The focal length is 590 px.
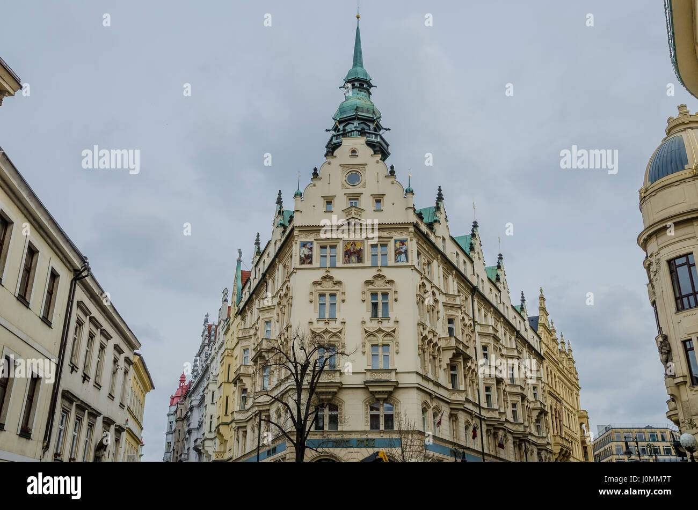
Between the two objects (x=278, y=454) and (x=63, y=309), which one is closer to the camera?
(x=63, y=309)

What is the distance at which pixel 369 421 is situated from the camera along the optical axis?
42281 mm

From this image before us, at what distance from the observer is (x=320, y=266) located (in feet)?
155

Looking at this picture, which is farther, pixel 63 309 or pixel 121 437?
pixel 121 437

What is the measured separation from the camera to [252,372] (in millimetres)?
55094

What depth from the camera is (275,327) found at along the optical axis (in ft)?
167

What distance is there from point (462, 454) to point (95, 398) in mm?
28685

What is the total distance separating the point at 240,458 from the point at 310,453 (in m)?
15.6

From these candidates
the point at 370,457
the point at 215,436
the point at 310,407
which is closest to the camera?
the point at 370,457

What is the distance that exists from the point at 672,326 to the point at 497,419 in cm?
2103

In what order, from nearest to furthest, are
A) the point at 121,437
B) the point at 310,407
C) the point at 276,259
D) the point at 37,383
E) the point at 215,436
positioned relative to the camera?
the point at 37,383
the point at 121,437
the point at 310,407
the point at 276,259
the point at 215,436

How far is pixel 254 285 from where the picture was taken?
63156 mm

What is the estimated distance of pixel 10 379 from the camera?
809 inches

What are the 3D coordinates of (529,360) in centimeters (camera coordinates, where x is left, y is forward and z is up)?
(-2286, 7519, -1338)

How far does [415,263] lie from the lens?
47.3 m

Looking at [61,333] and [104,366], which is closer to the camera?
[61,333]

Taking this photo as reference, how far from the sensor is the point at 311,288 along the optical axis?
46.5 metres

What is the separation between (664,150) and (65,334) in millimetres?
39726

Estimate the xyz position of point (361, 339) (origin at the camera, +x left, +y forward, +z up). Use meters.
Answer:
(-0.95, 44.75, -6.39)

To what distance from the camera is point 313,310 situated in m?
45.8

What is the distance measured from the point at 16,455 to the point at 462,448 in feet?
116

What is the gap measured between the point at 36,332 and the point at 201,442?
6062 cm
